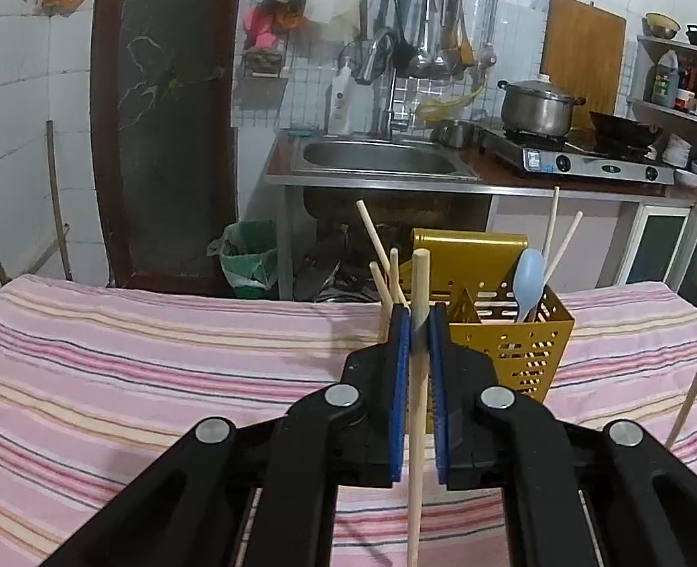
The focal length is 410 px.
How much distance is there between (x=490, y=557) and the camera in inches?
9.55

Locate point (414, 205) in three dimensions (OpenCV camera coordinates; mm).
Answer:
(183, -217, 1131)

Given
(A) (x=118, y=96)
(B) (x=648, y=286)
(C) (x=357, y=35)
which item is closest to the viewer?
(B) (x=648, y=286)

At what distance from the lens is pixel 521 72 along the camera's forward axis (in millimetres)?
1389

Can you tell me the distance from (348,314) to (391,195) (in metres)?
0.662

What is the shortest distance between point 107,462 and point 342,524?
0.200m

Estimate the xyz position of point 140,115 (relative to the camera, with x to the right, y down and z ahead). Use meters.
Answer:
(-0.860, -0.616, 1.408)

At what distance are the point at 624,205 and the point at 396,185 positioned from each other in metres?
0.848

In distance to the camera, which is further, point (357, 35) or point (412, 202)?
point (357, 35)

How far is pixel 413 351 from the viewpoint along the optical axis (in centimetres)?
12.0

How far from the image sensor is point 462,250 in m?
0.344

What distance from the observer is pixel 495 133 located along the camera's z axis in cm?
126.7

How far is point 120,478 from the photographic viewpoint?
10.97 inches

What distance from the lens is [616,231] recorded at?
4.053 feet

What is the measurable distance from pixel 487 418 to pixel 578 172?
4.216 ft

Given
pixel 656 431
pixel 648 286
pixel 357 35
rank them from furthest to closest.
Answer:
pixel 357 35
pixel 648 286
pixel 656 431

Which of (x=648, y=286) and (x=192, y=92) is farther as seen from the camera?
(x=192, y=92)

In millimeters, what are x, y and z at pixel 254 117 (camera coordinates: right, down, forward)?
(-369, -601, 1432)

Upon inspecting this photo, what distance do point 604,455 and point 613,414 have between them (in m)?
0.379

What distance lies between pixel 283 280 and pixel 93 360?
2.898 feet

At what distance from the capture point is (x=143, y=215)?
1.630m

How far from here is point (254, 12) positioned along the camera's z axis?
1.201 metres

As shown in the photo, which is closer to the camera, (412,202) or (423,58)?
(412,202)
